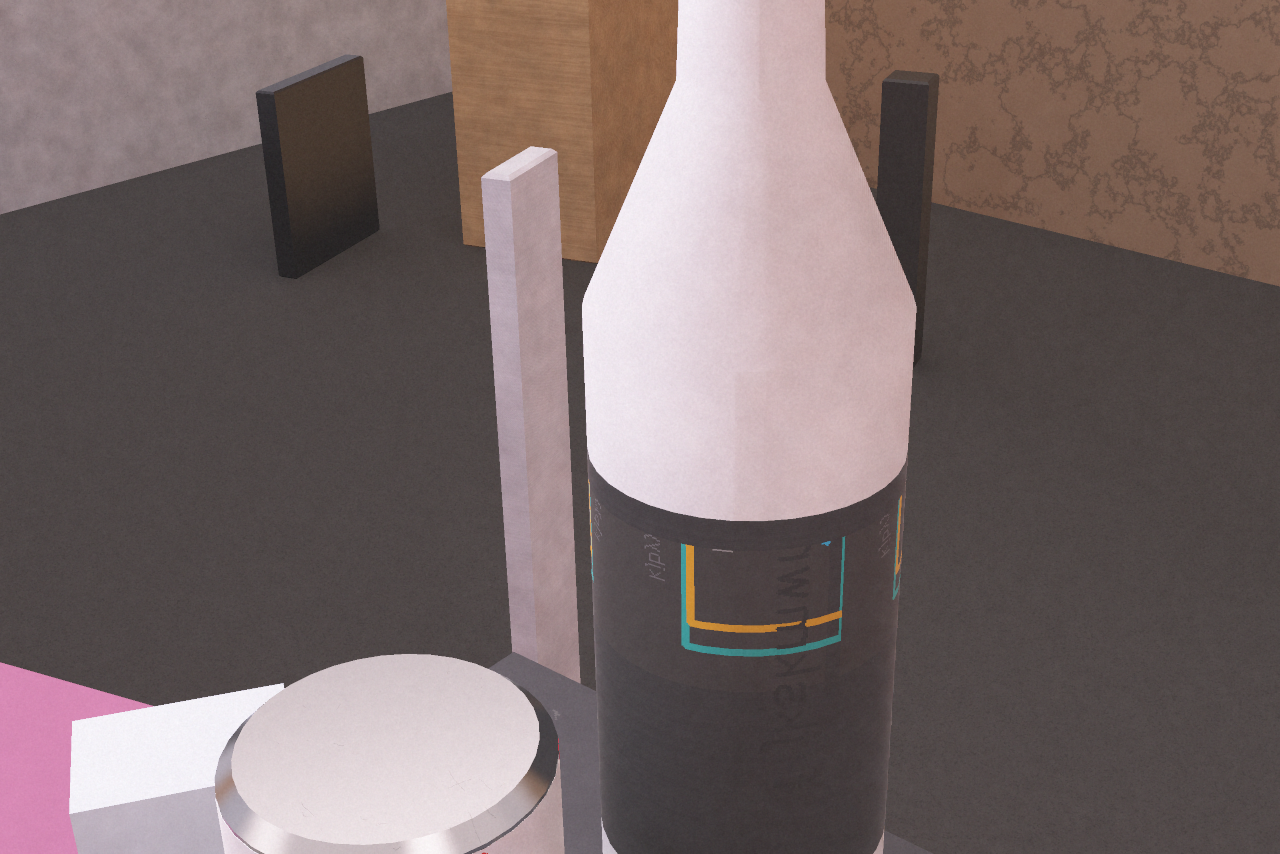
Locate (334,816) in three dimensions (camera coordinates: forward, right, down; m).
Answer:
(0.327, -0.062, 0.079)

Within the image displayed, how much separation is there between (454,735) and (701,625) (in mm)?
60

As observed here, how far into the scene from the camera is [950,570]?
2235 millimetres

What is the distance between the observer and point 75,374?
2.883 metres

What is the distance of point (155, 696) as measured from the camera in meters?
2.007

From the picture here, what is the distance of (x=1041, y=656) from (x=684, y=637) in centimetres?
176.8

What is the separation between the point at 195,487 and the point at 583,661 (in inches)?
30.81

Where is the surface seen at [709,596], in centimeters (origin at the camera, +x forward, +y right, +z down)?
(36.1, 1.6, 3.8)

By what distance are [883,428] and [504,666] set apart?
0.806 feet

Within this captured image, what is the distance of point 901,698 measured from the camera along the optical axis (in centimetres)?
197.3

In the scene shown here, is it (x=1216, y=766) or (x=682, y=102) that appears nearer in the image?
(x=682, y=102)

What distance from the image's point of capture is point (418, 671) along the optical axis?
37.2cm

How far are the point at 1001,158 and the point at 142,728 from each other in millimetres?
3240

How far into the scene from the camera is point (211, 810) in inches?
16.45

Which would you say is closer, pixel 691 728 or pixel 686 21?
pixel 686 21

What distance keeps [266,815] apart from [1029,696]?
1.752 meters

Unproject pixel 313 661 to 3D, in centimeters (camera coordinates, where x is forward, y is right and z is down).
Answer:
(206.8, -41.9, 30.1)

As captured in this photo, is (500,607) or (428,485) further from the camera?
(428,485)

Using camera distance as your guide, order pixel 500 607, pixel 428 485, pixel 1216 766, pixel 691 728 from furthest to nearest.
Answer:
pixel 428 485 → pixel 500 607 → pixel 1216 766 → pixel 691 728

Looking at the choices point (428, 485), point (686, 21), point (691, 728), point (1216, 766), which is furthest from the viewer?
point (428, 485)

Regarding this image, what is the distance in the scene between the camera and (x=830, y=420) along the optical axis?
344 millimetres

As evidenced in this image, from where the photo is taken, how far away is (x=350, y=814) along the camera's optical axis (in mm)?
327

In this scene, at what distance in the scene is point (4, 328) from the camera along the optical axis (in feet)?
10.108
